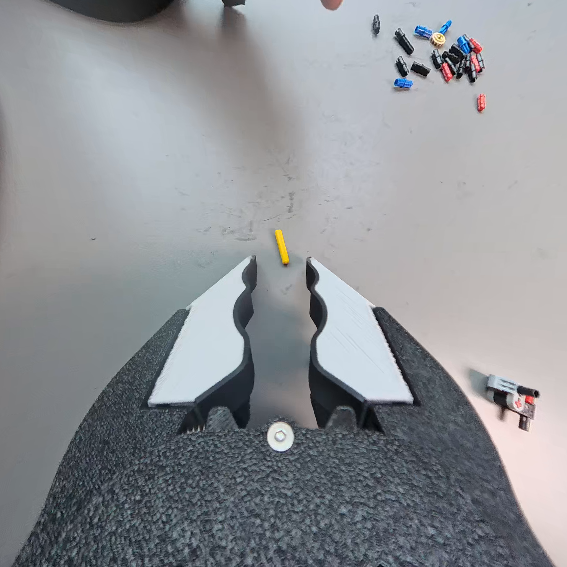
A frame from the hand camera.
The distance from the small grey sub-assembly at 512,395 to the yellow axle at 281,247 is 16.5 centimeters.
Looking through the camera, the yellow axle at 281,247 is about 15.5 centimeters away.
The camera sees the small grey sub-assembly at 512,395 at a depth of 14.2 centimeters.
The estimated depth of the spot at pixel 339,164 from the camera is 17.9 centimeters.
